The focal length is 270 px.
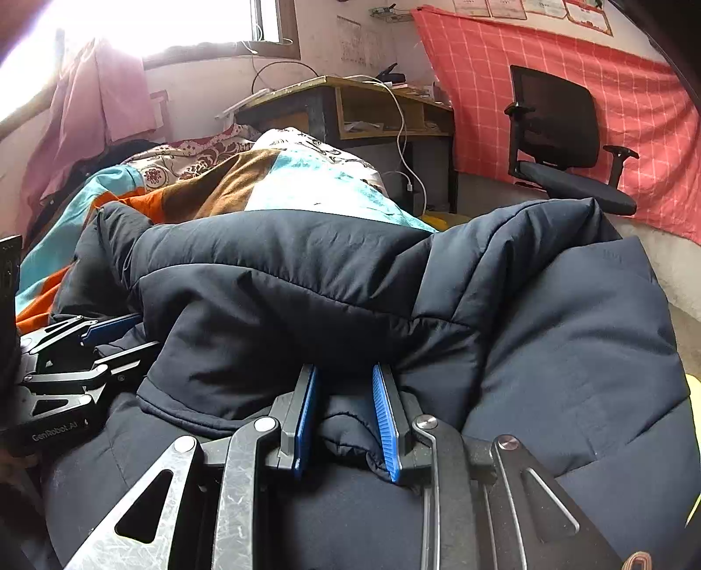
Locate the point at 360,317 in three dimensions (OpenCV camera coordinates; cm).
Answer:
(0.5, 0.6, 10.6)

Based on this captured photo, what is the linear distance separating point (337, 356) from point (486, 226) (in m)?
0.09

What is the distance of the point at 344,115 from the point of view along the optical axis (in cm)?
53.5

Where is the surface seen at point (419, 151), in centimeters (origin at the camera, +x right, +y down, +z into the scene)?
(40.8, -87.1, 135.1)

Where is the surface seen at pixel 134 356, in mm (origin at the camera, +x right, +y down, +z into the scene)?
(-127, 32, 119)

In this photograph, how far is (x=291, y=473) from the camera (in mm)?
64

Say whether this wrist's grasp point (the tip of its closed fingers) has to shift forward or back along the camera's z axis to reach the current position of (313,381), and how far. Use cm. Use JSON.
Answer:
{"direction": "back", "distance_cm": 2.4}

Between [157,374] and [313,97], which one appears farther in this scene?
[313,97]

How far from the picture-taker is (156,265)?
5.20 inches

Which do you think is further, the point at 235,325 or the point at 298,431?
the point at 235,325

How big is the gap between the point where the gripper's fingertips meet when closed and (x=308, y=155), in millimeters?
233

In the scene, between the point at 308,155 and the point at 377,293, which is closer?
the point at 377,293

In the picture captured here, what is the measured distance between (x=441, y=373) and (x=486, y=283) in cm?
3.9

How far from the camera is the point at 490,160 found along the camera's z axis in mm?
1096

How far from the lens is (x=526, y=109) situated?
565mm

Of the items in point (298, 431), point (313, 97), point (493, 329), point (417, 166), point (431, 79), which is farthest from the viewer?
point (417, 166)

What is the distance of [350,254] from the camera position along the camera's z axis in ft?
0.38

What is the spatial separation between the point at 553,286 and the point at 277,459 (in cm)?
12.3

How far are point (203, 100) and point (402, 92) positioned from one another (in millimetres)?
590

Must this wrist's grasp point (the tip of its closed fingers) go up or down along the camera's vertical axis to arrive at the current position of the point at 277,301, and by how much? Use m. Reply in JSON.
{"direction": "up", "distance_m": 0.037}

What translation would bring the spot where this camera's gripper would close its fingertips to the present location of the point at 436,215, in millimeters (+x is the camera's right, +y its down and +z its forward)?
(255, -289, 600)

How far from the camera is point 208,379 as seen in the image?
0.334ft

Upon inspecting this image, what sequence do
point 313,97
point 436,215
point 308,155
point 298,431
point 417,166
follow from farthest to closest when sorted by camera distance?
point 417,166 → point 436,215 → point 313,97 → point 308,155 → point 298,431

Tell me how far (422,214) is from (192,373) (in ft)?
2.18

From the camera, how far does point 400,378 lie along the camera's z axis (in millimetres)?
104

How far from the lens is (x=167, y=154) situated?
1.312 feet

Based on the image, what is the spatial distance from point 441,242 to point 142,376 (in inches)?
6.99
